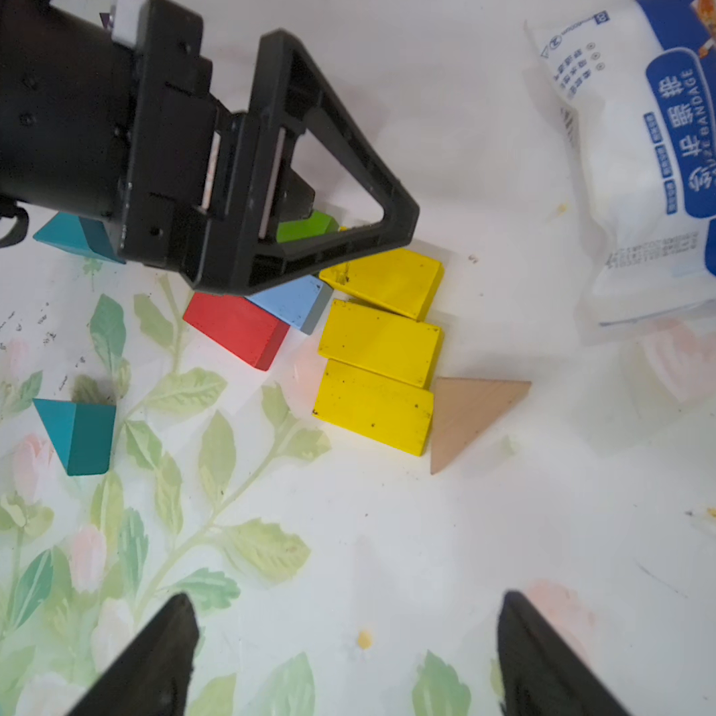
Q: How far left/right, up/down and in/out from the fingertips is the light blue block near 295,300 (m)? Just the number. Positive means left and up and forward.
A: [0.030, 0.001, 0.174]
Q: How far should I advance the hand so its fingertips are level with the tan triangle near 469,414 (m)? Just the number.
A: 0.104
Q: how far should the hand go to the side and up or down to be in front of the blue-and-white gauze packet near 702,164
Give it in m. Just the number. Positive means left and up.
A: [-0.142, 0.071]
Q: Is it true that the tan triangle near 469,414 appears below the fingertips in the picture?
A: no
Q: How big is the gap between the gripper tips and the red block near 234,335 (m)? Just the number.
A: 0.188
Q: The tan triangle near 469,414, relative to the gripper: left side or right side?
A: right
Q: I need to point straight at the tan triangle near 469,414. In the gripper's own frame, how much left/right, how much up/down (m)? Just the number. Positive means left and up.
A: [-0.053, -0.023]
